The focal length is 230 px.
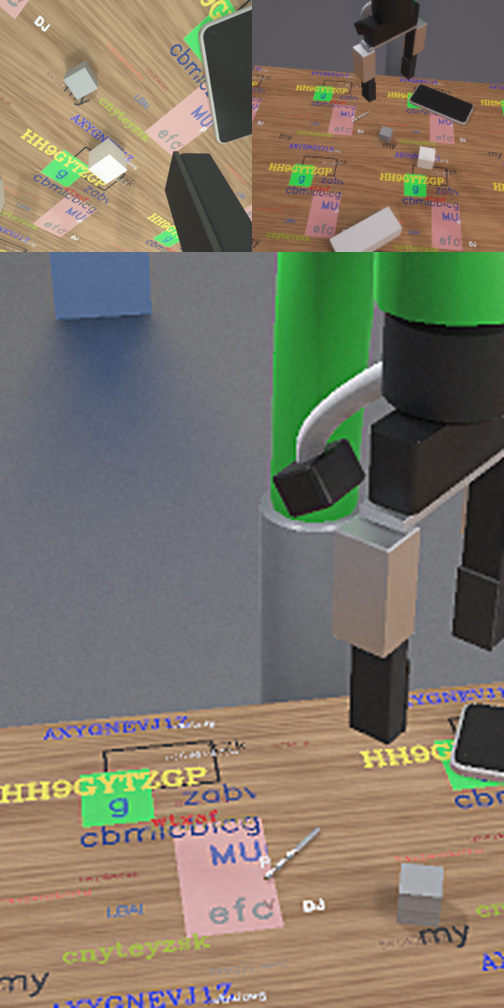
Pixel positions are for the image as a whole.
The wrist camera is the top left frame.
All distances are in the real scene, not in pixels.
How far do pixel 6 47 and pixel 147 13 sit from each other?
133 mm

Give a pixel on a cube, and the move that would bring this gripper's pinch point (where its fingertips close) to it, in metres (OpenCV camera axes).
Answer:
(81, 79), offset (-0.021, -0.062, 0.109)

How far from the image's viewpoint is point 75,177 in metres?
0.30

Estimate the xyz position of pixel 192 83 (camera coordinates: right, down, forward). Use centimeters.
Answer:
(7.1, -4.5, 24.7)

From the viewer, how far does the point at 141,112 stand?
259mm

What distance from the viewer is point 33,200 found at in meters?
0.31

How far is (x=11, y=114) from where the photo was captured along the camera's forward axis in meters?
0.24

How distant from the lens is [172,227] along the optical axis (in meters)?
0.38

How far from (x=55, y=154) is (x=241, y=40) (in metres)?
0.23

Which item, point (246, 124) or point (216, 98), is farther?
point (246, 124)

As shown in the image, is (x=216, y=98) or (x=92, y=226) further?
(x=92, y=226)

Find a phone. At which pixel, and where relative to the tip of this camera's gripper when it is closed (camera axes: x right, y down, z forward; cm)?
(241, 70), offset (13.7, -7.6, 13.9)

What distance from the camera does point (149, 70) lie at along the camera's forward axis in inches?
9.18

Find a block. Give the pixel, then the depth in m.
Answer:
[107, 161], 0.250 m

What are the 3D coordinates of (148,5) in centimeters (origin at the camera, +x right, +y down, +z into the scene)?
(1.9, -10.7, 20.2)

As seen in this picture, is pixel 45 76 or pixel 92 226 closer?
pixel 45 76

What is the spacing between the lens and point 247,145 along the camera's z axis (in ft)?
0.99

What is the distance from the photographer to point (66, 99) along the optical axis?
0.784 feet

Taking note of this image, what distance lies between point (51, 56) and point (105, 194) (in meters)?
0.20

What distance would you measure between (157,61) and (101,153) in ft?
0.38
